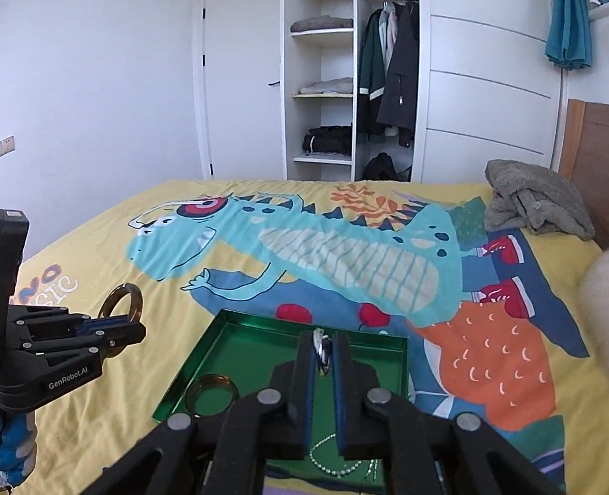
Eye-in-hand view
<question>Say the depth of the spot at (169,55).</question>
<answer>Around 1846 millimeters.</answer>
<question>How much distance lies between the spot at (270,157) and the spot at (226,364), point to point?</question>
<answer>Around 2082 millimeters.</answer>
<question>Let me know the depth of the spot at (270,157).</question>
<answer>Around 2270 millimeters.</answer>
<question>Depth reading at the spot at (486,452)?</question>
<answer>Around 47 millimeters.</answer>
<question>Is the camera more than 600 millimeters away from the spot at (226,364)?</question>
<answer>No.</answer>
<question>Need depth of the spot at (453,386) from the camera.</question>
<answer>Around 318 millimeters.</answer>
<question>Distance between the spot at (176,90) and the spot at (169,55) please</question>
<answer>Around 332 millimeters.</answer>
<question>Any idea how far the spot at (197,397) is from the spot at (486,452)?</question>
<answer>Around 387 millimeters.</answer>
